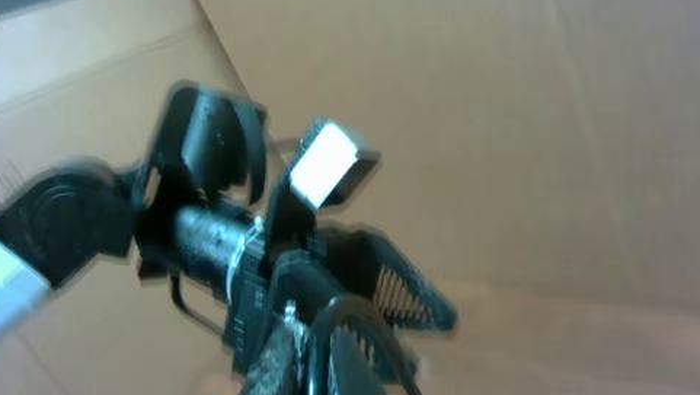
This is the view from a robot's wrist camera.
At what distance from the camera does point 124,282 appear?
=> 36.6 inches
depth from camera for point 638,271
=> 26.2 inches
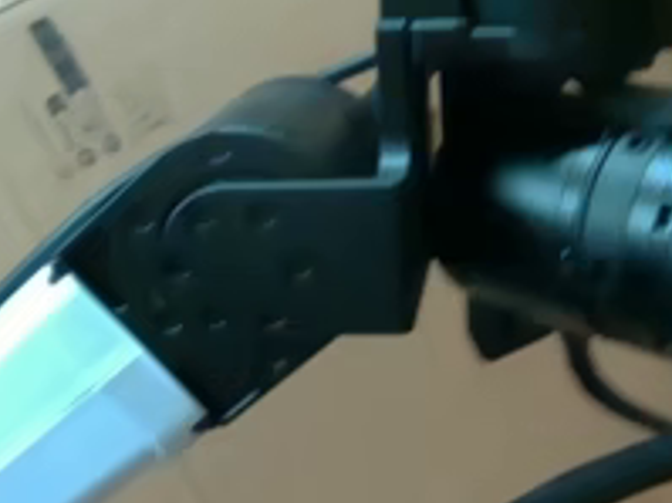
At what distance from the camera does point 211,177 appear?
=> 9.6 inches
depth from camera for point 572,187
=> 9.1 inches
